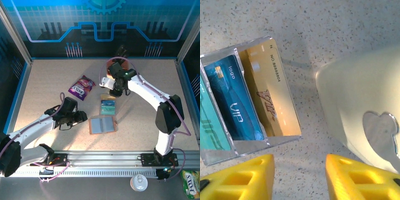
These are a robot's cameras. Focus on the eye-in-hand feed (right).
The cream knife block at column 372, row 104, relative to the gripper: left side or right side?
Answer:
right
